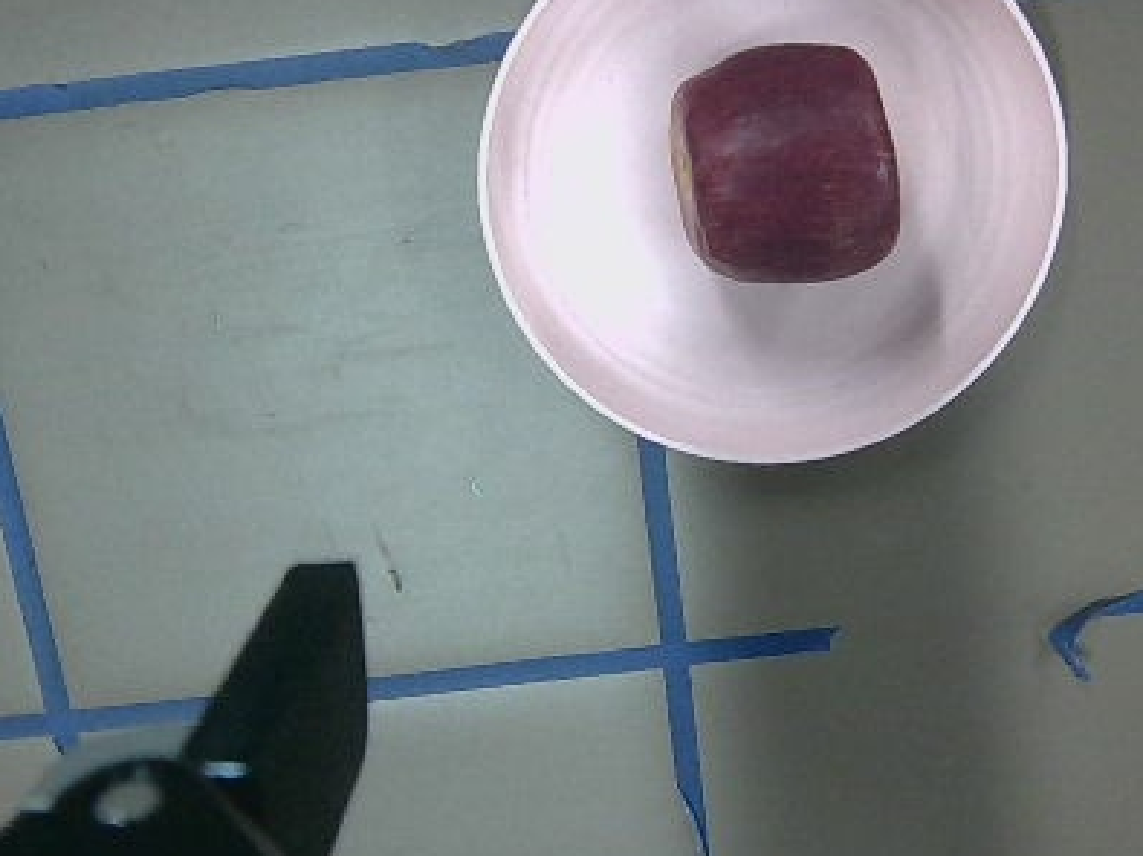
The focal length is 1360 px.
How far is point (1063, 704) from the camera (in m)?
0.520
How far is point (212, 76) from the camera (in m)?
0.458
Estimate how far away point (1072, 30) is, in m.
0.463
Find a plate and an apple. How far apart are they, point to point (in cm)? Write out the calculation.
Plate: at (719, 368), depth ≈ 47.6 cm
Apple: at (782, 154), depth ≈ 38.5 cm
Difference in the image plane ≈ 6.9 cm
Depth difference = 47.6 − 38.5 = 9.1 cm
Total distance = √(difference in the image plane² + depth difference²) = √(6.9² + 9.1²) = 11.4 cm
